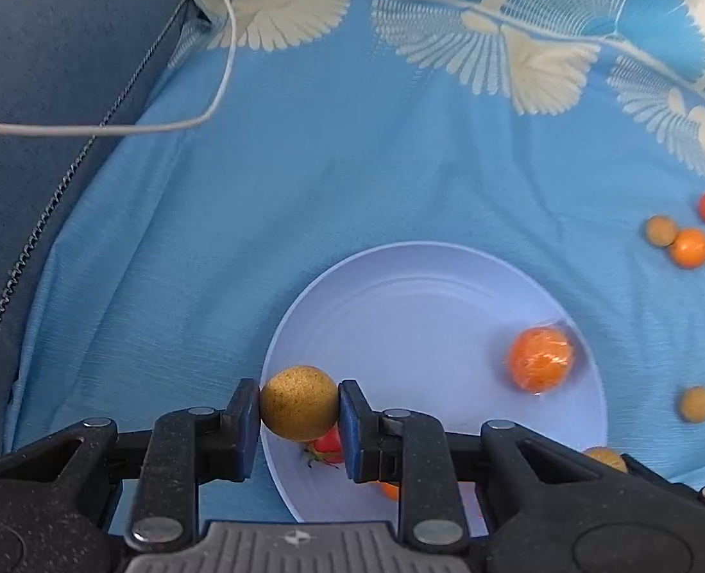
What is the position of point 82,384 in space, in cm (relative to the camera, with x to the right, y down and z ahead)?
(-14.4, 5.4, 22.4)

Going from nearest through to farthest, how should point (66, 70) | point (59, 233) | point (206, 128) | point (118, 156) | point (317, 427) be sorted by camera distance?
point (317, 427) → point (66, 70) → point (59, 233) → point (118, 156) → point (206, 128)

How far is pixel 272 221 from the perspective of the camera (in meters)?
0.29

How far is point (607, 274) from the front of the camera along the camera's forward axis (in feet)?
1.05

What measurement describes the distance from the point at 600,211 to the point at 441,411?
0.23 m

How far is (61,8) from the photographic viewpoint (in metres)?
0.21

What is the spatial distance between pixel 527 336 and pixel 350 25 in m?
0.35

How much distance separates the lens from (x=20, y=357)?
0.720 feet

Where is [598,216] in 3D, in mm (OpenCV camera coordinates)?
(201, -55, 348)

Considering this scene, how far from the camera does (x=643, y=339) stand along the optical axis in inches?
11.64

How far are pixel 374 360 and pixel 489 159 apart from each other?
19.4 centimetres

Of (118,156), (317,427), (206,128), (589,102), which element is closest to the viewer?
(317,427)

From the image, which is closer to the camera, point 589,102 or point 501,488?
point 501,488

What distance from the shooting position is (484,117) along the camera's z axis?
14.70 inches

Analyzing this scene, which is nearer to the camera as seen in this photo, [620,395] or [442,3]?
[620,395]

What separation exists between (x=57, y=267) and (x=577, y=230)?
1.194ft

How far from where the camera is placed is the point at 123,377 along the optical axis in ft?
0.76

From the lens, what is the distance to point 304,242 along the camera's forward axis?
0.29 m

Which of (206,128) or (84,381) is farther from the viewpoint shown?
(206,128)

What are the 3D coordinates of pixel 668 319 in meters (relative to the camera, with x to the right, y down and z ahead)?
(0.245, 0.026, 0.308)

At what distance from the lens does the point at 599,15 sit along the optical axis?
0.43 meters

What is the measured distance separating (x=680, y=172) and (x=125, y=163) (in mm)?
512

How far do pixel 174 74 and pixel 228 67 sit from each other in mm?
48
